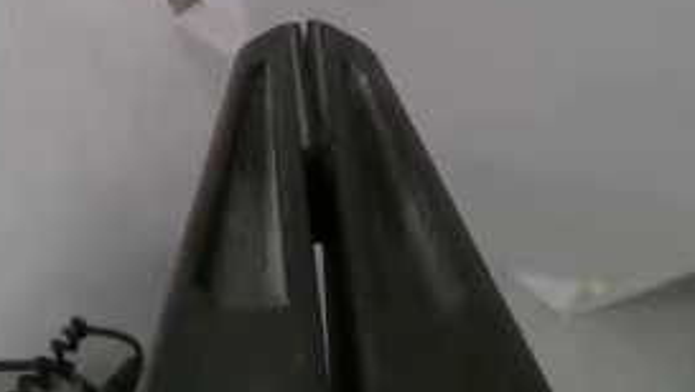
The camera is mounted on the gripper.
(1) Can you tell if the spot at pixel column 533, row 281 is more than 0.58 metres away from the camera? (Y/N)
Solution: Y
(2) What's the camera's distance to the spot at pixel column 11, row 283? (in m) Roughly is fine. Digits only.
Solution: 1.02
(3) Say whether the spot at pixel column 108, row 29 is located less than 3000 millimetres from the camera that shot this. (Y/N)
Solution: Y
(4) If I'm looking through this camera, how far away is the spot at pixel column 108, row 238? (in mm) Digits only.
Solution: 1028
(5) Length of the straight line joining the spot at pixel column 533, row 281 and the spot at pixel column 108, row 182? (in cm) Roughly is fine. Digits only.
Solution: 52
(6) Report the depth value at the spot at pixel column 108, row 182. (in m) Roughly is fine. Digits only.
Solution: 1.04
